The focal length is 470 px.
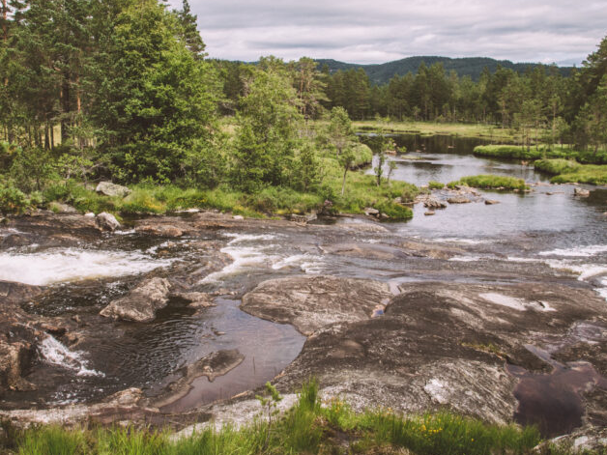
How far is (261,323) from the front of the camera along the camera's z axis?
15.7m

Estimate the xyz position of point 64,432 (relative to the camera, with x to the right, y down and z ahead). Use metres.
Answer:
(-3.61, 3.08, 7.11)

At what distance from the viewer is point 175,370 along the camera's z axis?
493 inches

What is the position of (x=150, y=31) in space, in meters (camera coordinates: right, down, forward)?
(-12.01, -15.37, 36.47)

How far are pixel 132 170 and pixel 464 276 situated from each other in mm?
27161

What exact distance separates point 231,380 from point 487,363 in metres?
6.53

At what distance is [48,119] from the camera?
45136 mm

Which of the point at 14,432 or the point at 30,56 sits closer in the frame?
the point at 14,432

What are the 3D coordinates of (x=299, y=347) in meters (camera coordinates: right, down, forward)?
(-0.14, 3.53, 14.01)

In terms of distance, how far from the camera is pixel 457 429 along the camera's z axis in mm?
8179

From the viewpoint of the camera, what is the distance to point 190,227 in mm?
28770

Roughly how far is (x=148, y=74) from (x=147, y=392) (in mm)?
30309

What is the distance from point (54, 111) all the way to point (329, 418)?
159 ft

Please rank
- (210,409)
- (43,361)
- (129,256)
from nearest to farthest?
(210,409) → (43,361) → (129,256)

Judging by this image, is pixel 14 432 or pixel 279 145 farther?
pixel 279 145

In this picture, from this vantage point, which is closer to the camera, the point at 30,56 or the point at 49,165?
the point at 49,165

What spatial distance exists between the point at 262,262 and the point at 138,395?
39.8 ft

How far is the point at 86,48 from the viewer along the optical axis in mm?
47205

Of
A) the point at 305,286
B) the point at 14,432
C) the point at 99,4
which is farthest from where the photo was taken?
the point at 99,4

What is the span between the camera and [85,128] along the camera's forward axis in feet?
122

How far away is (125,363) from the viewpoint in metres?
12.6

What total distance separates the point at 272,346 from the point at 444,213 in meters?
29.9

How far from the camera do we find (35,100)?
45.4 metres
